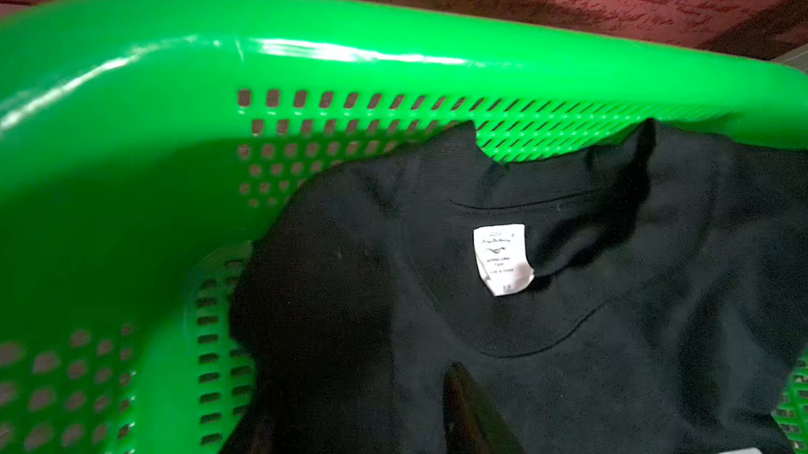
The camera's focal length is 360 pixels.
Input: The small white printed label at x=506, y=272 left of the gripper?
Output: no
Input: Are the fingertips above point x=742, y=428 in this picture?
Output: Yes.
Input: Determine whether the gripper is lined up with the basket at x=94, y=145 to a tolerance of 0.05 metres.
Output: no
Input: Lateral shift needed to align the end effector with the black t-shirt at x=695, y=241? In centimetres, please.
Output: The TCP must translate sideways to align with the black t-shirt at x=695, y=241, by 16.3 centimetres to the right.
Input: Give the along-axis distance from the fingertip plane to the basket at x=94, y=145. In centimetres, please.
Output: Moving straight along its axis, the tool tip reaches the level of the basket at x=94, y=145 after 1.1 centimetres.
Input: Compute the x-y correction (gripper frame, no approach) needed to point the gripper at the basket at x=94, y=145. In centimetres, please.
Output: To line the gripper up with the basket at x=94, y=145 in its own frame, it should move 6.1 centimetres to the left and 5.9 centimetres up.
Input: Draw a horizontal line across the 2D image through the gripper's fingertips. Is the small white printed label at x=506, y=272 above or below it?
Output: In the 2D image, the small white printed label at x=506, y=272 is above the gripper's fingertips.
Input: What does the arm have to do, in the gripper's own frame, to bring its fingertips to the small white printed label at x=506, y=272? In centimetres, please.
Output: Measured from the fingertips in the tool frame, the small white printed label at x=506, y=272 lies 6.6 centimetres to the right, 2.8 centimetres down and 7.4 centimetres forward.
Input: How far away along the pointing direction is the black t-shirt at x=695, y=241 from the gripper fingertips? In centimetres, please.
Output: The along-axis distance from the fingertips to the black t-shirt at x=695, y=241 works out to 8.3 centimetres.
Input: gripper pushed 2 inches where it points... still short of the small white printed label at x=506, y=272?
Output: yes
